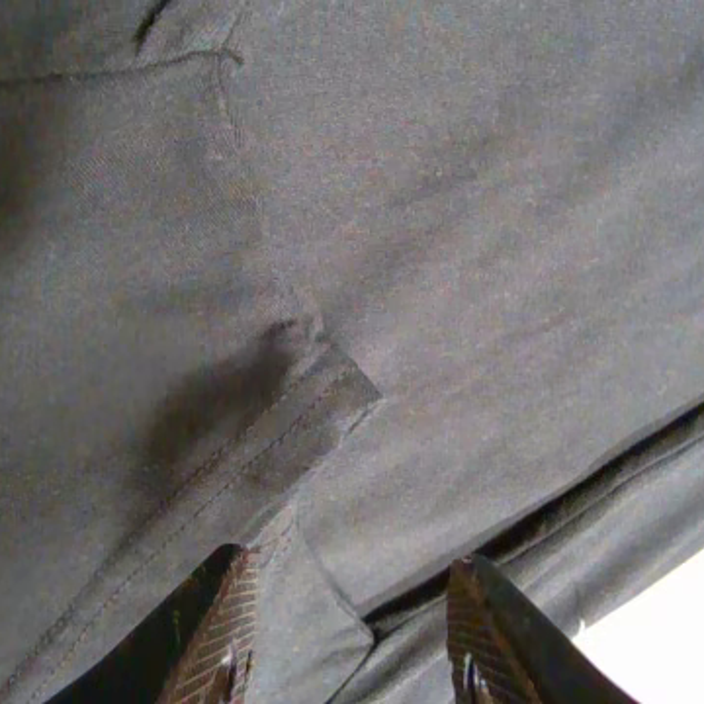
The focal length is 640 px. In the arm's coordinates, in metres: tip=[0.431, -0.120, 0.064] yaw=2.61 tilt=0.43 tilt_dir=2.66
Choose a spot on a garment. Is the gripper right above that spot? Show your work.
Garment: pixel (435, 280)
Where the gripper would land: (229, 378)
Offset right in the picture ≈ 0.057 m
Offset up in the picture ≈ 0.017 m
Picture right, in the arm's axes = (cos(yaw), sin(yaw)) = (cos(2.61), sin(2.61)) = (-0.862, 0.507)
Picture up, in the arm's axes = (-sin(yaw), cos(yaw)) = (-0.507, -0.862)
Move = offset right × picture right + offset up × picture up = 0.057 × (-0.862, 0.507) + 0.017 × (-0.507, -0.862) = (-0.058, 0.014) m
New position = tip + move = (0.431, -0.120) + (-0.058, 0.014) = (0.373, -0.106) m
Length of the move = √((-0.058)² + 0.014²) = 0.060 m
Lined up (within 0.02 m)? 0.060 ≥ 0.02, so no
